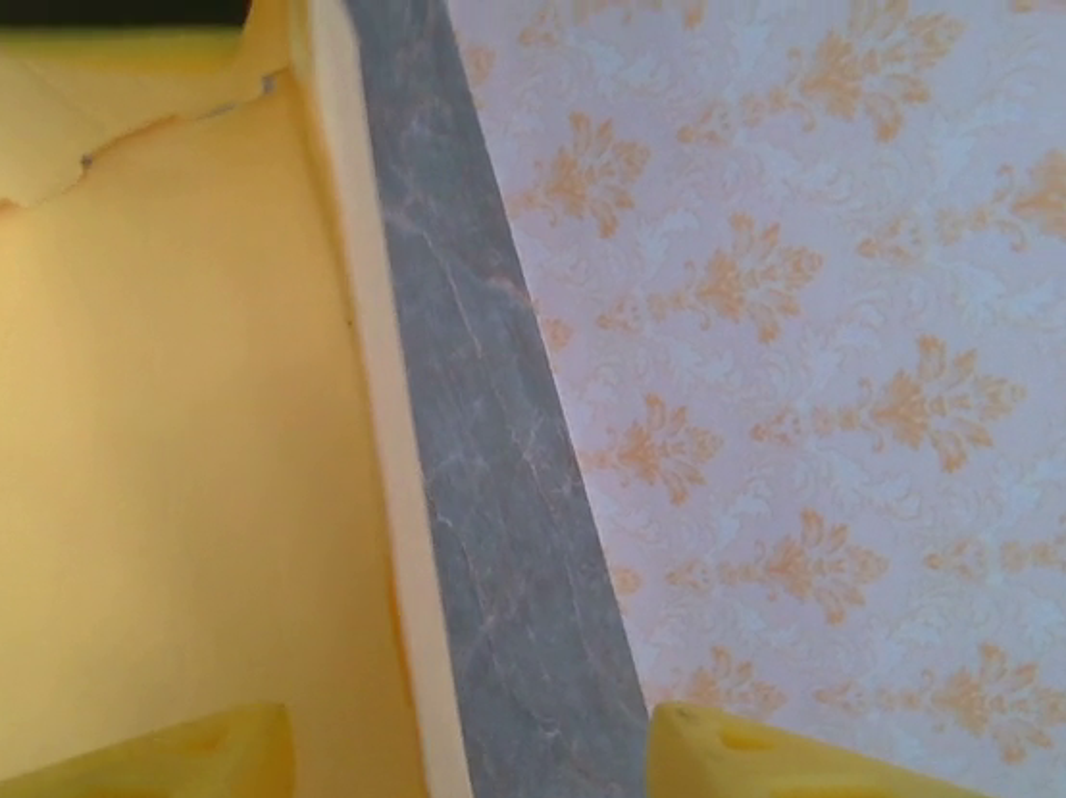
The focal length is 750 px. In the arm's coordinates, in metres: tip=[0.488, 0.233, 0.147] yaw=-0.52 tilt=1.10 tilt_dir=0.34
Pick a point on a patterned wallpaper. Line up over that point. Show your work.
Patterned wallpaper: at (793, 216)
Where the gripper would land: (26, 710)
Error right in the picture ≈ 0.232 m
Error up in the picture ≈ 0.199 m
Picture right, in the arm's axes = (cos(yaw), sin(yaw)) = (cos(-0.52), sin(-0.52)) = (0.868, -0.497)
Picture up, in the arm's axes = (-sin(yaw), cos(yaw)) = (0.497, 0.868)
Move = error right × picture right + error up × picture up = 0.232 × (0.868, -0.497) + 0.199 × (0.497, 0.868) = (0.300, 0.057) m
New position = tip + move = (0.488, 0.233) + (0.300, 0.057) = (0.788, 0.290) m
Length of the move = √(0.300² + 0.057²) = 0.305 m
Lined up to begin with (within 0.02 m)? 0.305 ≥ 0.02, so no
